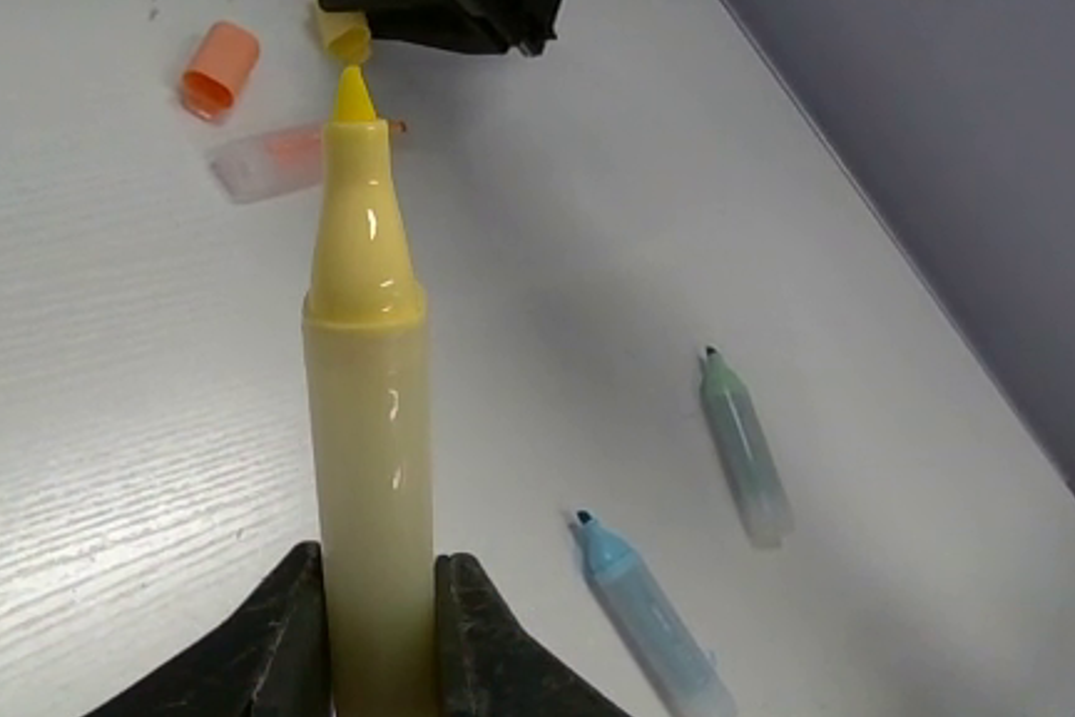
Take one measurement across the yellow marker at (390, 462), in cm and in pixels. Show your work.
Real size ~ 1.3 cm
Edges: (318, 464), (430, 461)
Apparent size = sqrt((430 - 318)**2 + (464 - 461)**2) = 112 px
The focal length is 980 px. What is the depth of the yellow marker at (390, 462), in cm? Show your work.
Distance = focal length * real size / apparent size = 980 * 1.3 / 112 = 11.4 cm
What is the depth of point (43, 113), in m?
0.376
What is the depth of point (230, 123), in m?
0.420
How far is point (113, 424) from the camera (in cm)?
33.2
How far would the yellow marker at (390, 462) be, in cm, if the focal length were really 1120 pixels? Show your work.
Distance = focal length * real size / apparent size = 1120 * 1.3 / 112 = 13.0 cm
